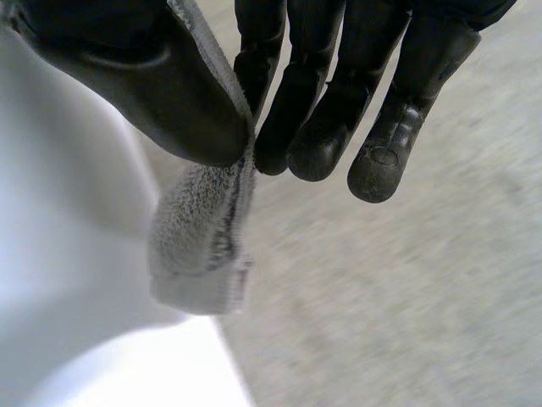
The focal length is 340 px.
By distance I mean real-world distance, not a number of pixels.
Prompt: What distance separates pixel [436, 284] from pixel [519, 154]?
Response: About 25.1cm.

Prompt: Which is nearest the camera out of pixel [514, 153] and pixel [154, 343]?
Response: The nearer one is pixel [154, 343].

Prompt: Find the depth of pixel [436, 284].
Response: Somewhere near 55.0cm.

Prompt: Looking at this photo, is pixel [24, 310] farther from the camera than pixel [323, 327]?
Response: Nope.

